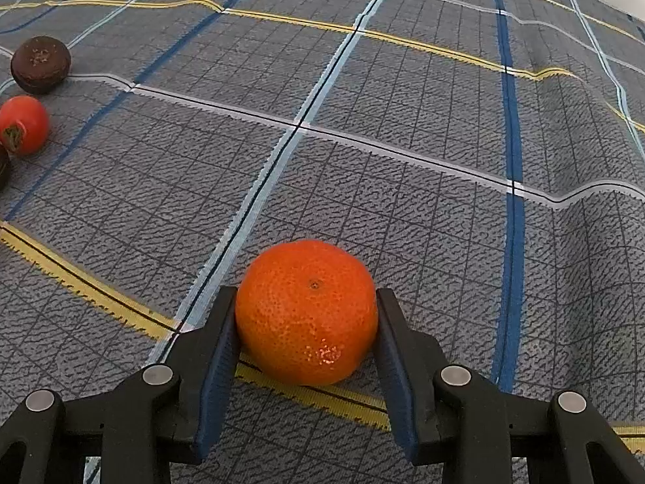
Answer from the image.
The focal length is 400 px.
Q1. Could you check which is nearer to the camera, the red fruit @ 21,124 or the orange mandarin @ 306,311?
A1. orange mandarin

